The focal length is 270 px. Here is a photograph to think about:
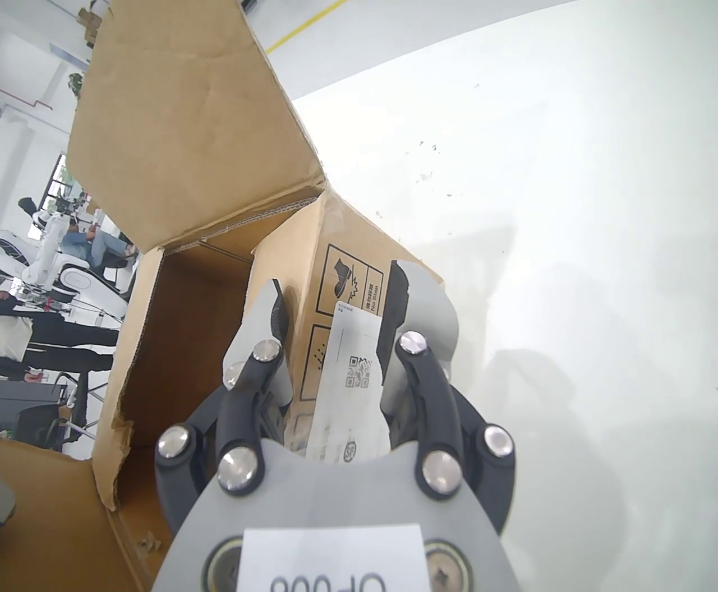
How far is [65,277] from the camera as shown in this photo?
1.659 metres

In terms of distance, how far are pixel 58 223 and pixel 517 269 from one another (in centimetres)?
226.0

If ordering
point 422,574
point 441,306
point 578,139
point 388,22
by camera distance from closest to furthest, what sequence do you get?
point 422,574
point 441,306
point 578,139
point 388,22

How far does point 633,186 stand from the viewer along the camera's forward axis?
163 mm

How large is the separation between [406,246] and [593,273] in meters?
0.146

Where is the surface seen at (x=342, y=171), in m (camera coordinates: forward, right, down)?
(0.357, -0.010, -0.151)

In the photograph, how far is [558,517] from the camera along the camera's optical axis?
13.8cm

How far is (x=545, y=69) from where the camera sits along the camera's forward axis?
8.67 inches

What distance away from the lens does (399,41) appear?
4.369 ft

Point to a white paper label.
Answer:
(351, 359)

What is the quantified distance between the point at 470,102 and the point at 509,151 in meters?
0.080

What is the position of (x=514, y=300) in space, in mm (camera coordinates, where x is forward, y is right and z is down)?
(191, 119, 11)

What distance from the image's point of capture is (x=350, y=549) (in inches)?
1.74

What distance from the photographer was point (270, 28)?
105.02 inches

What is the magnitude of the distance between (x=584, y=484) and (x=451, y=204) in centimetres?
21.9

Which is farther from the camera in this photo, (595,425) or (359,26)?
(359,26)

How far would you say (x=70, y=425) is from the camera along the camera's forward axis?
188.5cm

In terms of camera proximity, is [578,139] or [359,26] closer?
[578,139]
